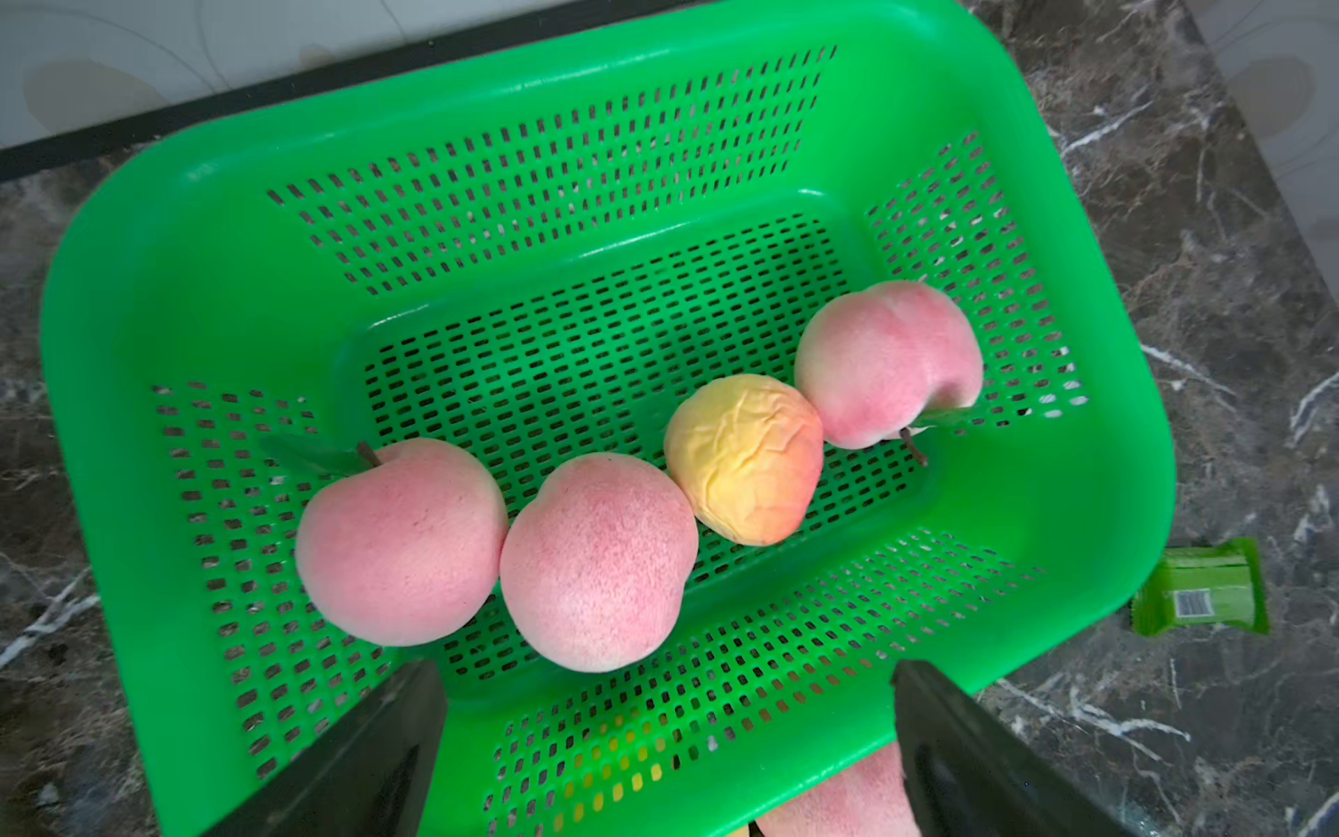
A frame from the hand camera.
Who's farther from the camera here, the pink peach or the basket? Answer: the basket
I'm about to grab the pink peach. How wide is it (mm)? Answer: 71 mm
